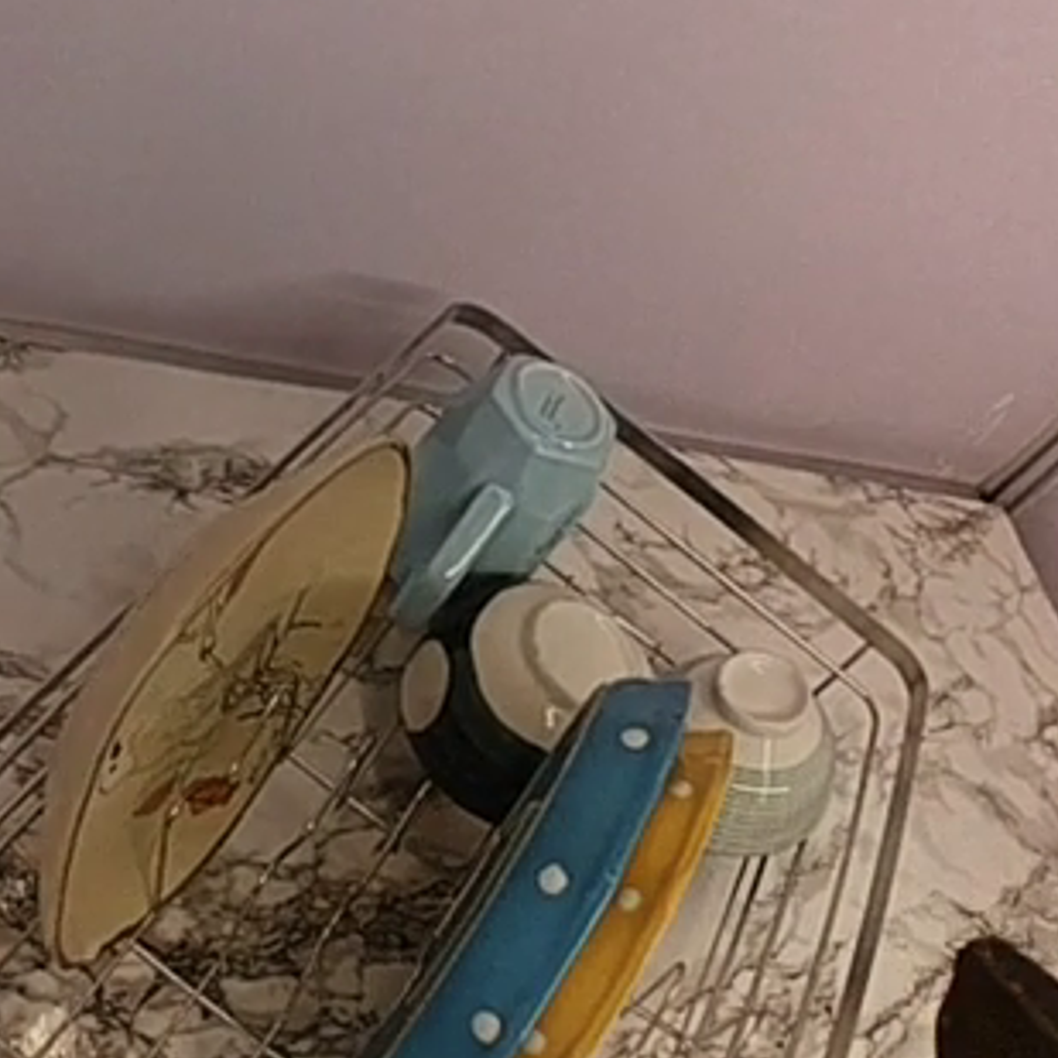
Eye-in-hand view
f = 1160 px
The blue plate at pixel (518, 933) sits 278 millimetres from the camera.
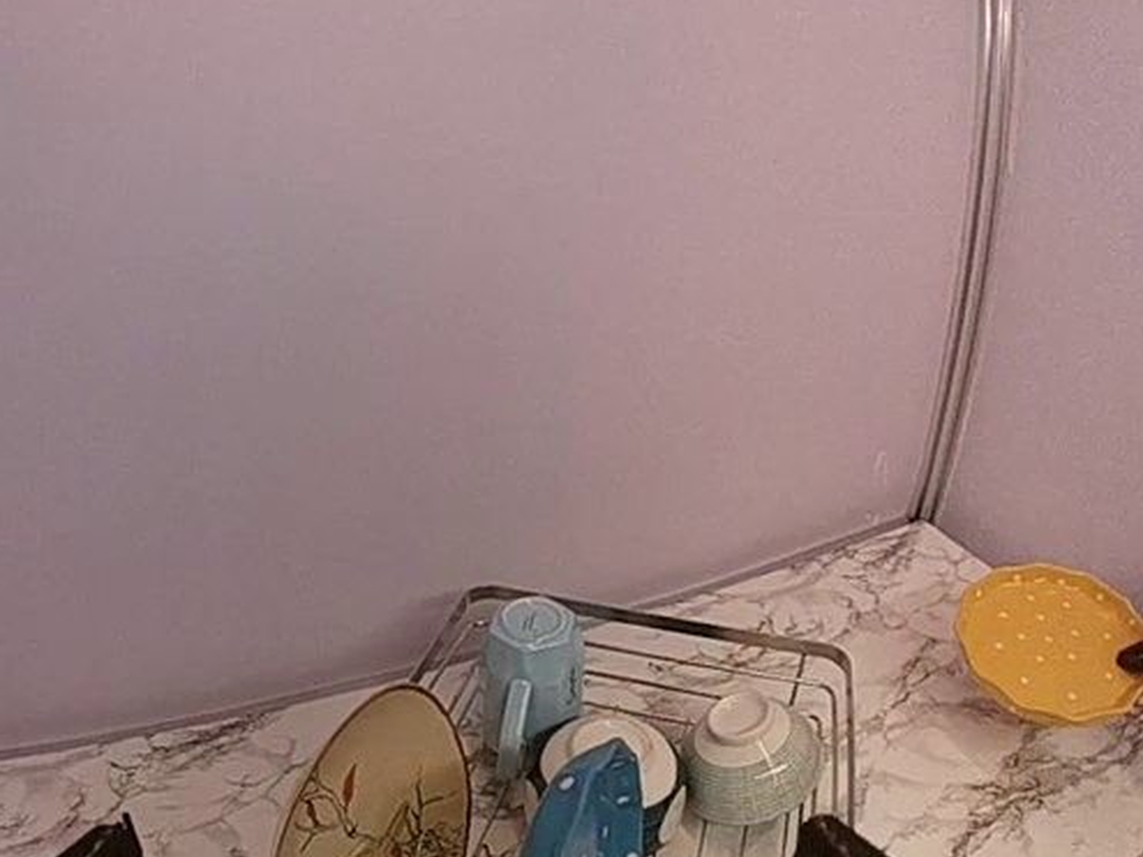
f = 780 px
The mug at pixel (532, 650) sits 521 millimetres from the camera.
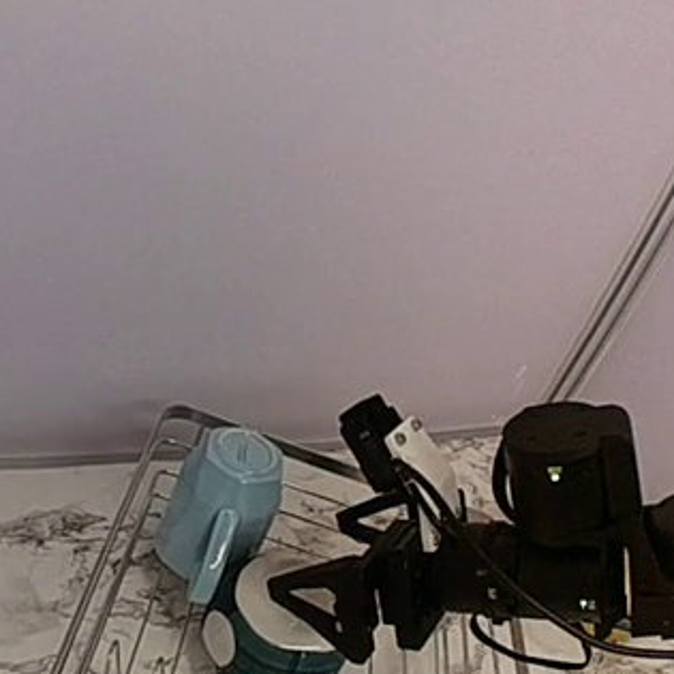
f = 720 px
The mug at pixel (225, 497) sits 500 millimetres from the camera.
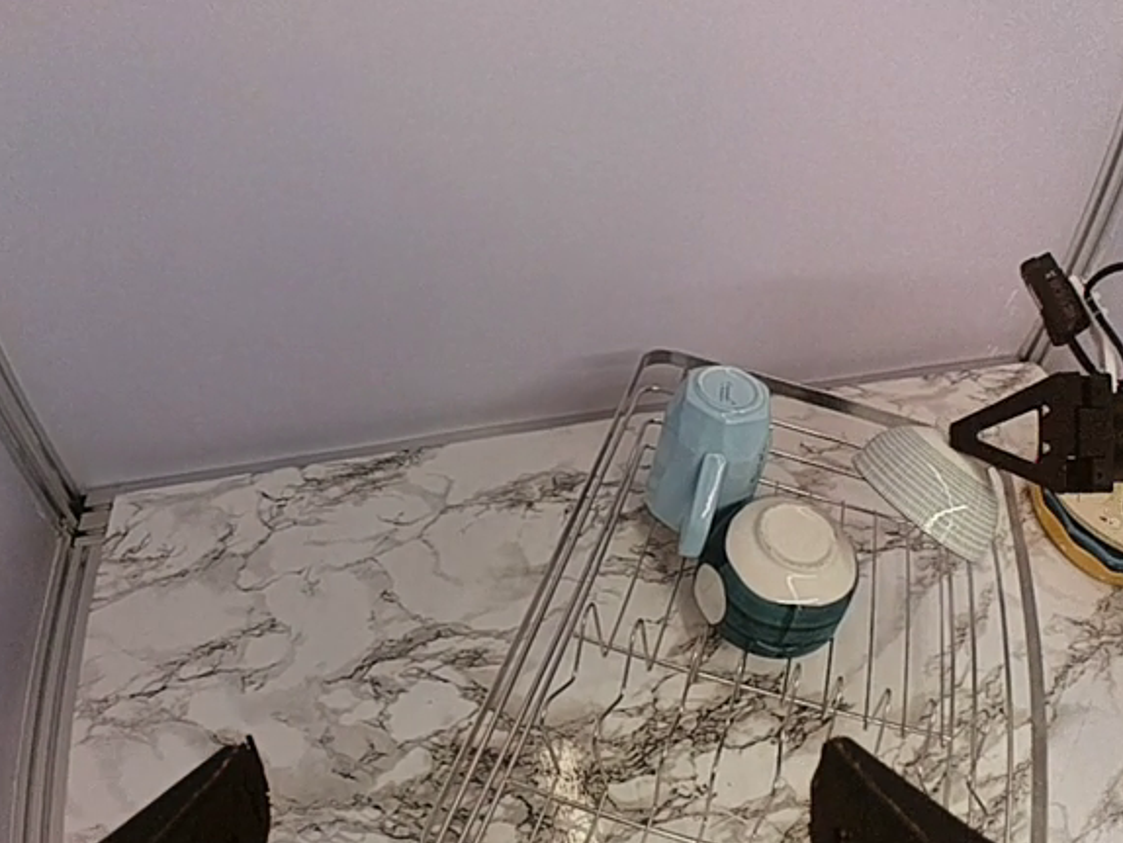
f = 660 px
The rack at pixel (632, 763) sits 379 millimetres from the camera.
